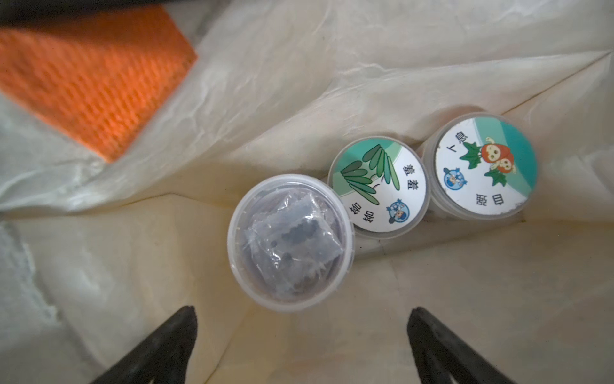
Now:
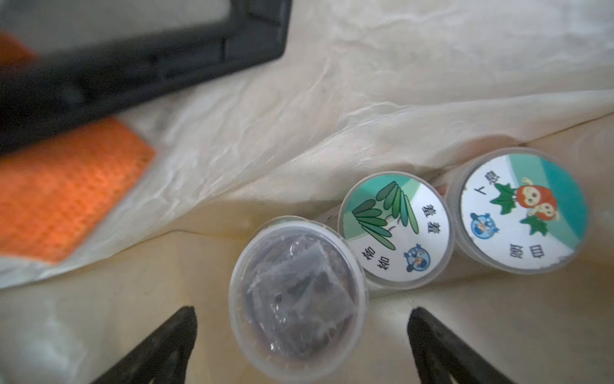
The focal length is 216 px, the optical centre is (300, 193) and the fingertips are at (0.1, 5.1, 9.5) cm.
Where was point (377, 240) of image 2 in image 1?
[363, 196]
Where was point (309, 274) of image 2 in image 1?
[301, 222]
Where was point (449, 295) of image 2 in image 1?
[423, 254]
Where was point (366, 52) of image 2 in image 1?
[360, 2]
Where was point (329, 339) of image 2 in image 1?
[319, 277]
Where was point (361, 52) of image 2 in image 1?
[356, 2]
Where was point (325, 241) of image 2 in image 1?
[316, 192]
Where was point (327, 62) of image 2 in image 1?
[328, 5]
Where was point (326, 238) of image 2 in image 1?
[318, 189]
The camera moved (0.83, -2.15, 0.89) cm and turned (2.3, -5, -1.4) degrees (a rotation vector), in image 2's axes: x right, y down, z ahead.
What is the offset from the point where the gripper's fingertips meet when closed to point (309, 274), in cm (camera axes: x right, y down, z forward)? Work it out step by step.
In image 1: (301, 222)
Lens distortion: small, but non-square pixels can throw off triangulation
Depth by eye ≈ 10.9 cm
Right of the camera ≈ 0.5 cm
Down from the camera ≈ 3.8 cm
From the fingertips = (right, down, depth) − fingertips = (0.5, 3.8, 10.9) − (0.1, 5.1, 9.5) = (0.4, -1.3, 1.4) cm
Would closing now pinch that exact spot? no
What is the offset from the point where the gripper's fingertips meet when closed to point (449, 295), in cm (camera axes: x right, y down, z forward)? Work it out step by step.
In image 1: (423, 254)
Lens distortion: small, but non-square pixels can throw off triangulation
Depth by eye ≈ 20.1 cm
Right of the camera ≈ 14.0 cm
Down from the camera ≈ 8.9 cm
From the fingertips = (right, down, depth) − fingertips = (14.0, 8.9, 20.1) − (0.1, 5.1, 9.5) = (13.9, 3.8, 10.6) cm
Would closing now pinch that exact spot? no
